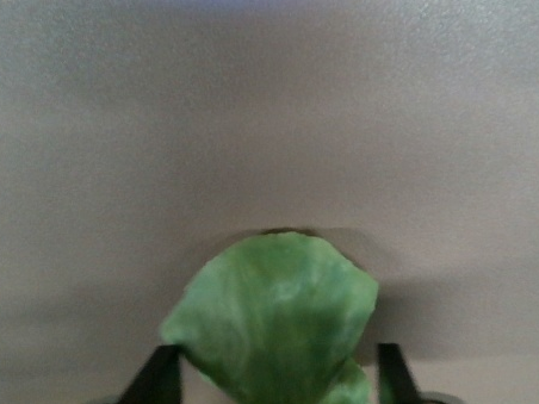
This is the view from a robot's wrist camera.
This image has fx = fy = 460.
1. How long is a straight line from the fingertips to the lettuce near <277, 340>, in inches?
1.5in.
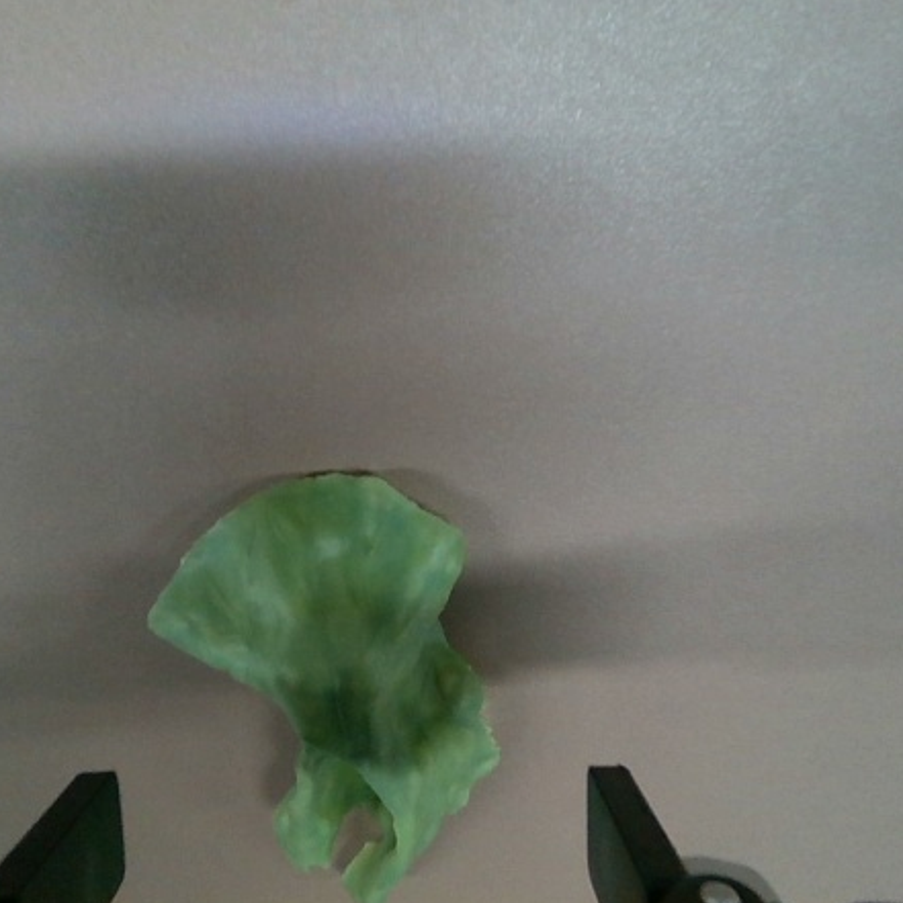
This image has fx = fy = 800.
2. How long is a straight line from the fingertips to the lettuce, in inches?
1.1in.
